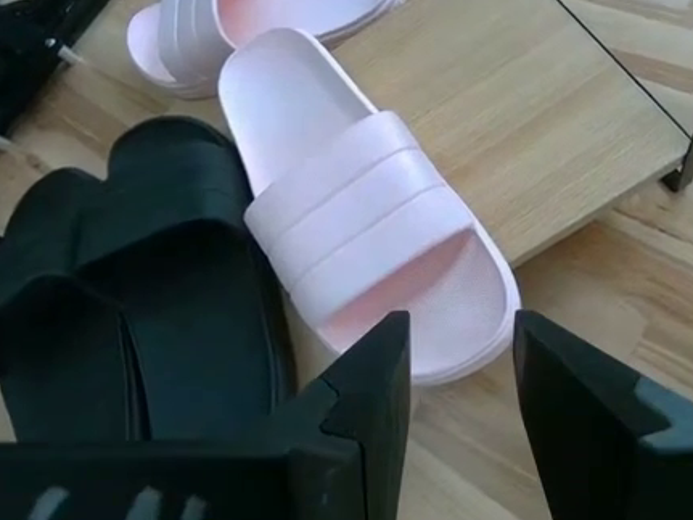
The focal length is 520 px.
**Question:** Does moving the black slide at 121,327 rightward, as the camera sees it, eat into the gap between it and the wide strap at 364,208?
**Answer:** yes

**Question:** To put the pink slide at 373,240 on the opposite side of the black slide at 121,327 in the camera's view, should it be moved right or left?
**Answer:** left

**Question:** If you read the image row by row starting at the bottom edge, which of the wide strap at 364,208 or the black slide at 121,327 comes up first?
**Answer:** the black slide

